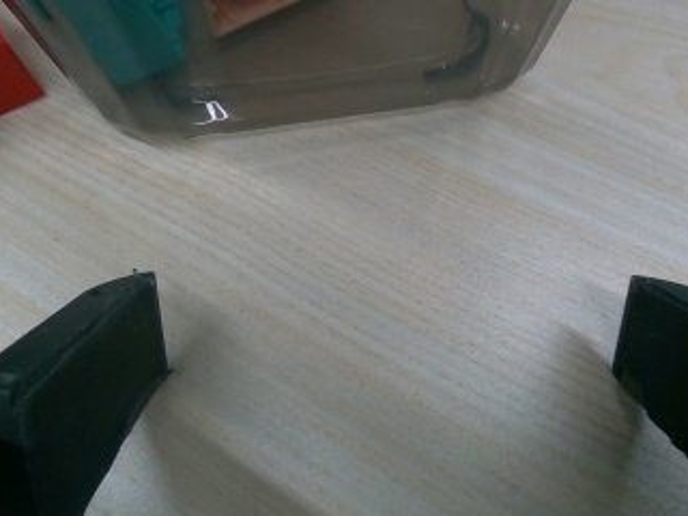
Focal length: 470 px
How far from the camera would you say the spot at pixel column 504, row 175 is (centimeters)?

Approximately 12.0 centimeters.

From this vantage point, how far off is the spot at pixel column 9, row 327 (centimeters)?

Approximately 10.2 centimeters.

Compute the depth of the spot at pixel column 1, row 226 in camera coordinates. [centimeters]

Maybe 11.4 centimeters.

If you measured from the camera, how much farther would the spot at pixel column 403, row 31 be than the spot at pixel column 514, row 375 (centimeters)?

Around 4.7 centimeters, I think.

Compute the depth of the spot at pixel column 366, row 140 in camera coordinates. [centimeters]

I'd estimate 12.5 centimeters.

